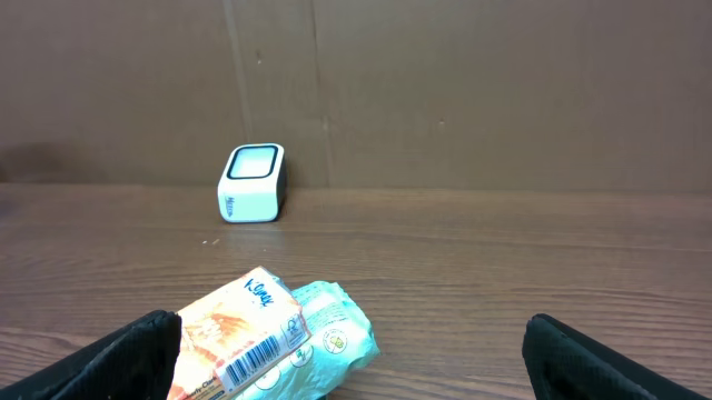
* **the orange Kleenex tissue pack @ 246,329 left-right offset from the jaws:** left by 2.1 in
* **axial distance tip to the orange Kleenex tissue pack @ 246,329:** 2.5 in
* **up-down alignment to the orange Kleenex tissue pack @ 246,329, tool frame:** down by 2.4 in
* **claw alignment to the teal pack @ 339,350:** left by 0.3 in, down by 3.1 in
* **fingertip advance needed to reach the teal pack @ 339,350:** 2.6 in
